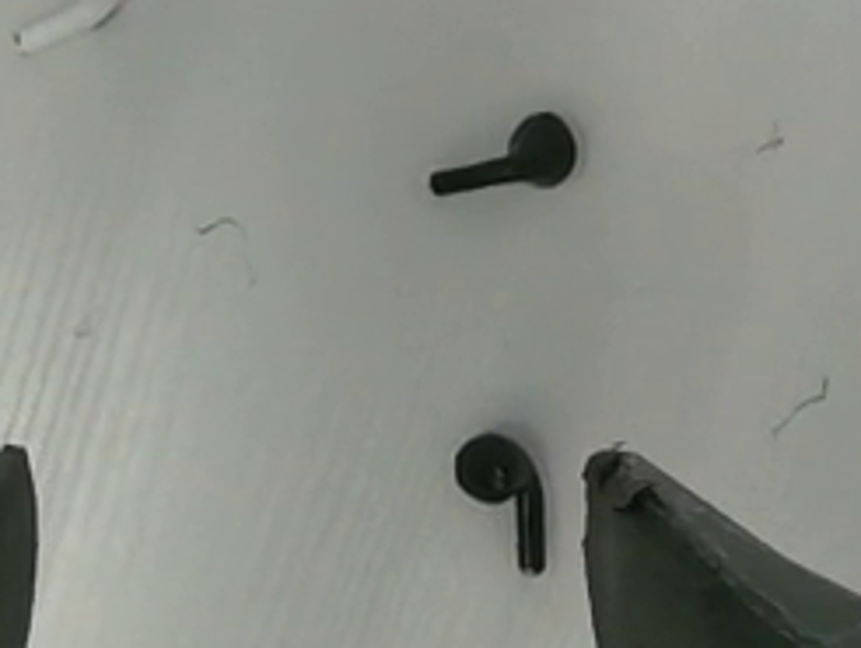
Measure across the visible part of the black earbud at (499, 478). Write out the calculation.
True size: about 2.7 cm
Edges: (470, 439), (544, 537)
Apparent size = sqrt((544 - 470)^2 + (537 - 439)^2) = 123 px
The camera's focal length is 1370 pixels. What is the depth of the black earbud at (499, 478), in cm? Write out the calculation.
Distance from the camera = focal length * true size / apparent size = 1370 * 2.7 / 123 = 30.1 cm
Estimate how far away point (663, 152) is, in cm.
30.3
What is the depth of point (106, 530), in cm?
31.1
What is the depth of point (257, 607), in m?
0.308
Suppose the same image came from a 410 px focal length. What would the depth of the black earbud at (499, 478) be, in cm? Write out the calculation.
Distance from the camera = focal length * true size / apparent size = 410 * 2.7 / 123 = 9.0 cm
